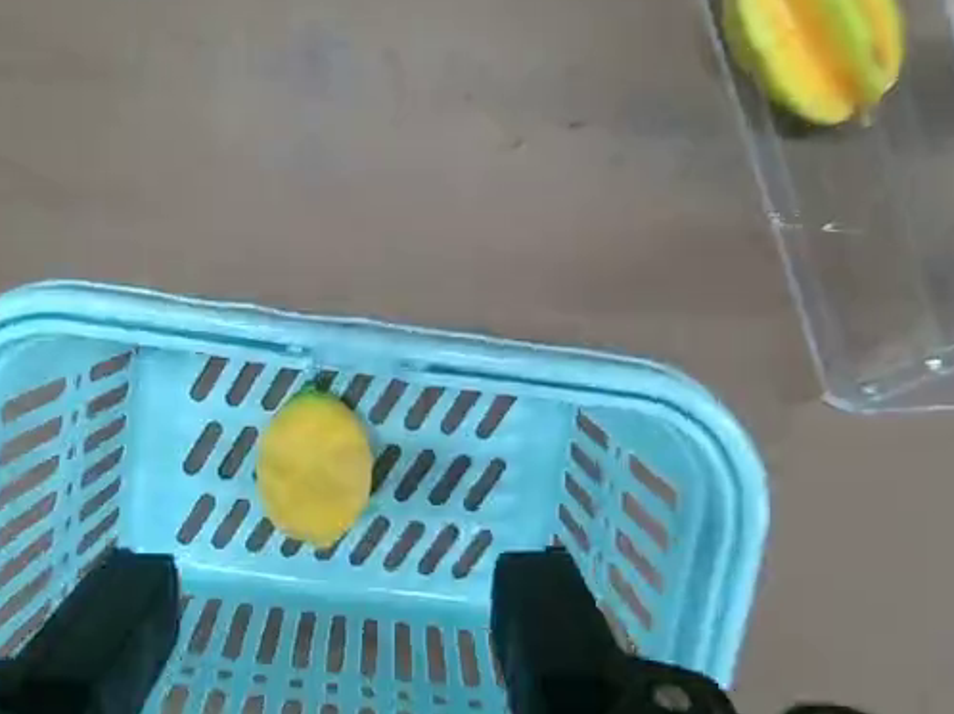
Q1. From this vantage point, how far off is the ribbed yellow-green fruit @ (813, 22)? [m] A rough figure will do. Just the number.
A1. 0.36

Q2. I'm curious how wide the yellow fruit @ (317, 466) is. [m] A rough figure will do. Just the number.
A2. 0.06

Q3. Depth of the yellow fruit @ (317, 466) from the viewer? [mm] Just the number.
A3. 399

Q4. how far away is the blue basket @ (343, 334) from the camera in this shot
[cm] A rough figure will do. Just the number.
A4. 27

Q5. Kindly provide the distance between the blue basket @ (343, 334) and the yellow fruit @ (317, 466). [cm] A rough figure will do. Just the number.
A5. 15

